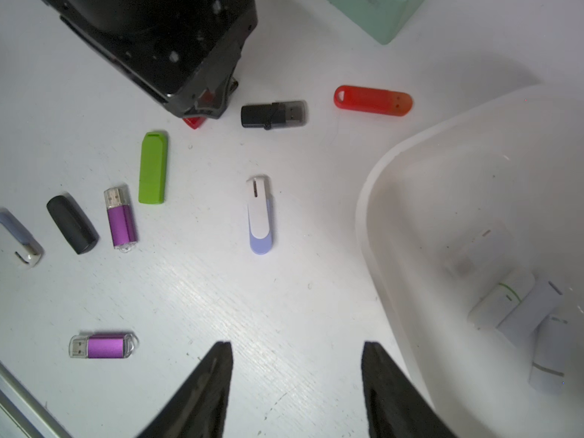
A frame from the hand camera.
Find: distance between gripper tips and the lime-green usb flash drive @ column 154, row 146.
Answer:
Approx. 19.4 cm
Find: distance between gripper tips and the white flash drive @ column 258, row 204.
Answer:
Approx. 13.0 cm
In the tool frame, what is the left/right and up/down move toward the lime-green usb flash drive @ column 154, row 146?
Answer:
Left: 11.7 cm / up: 4.0 cm
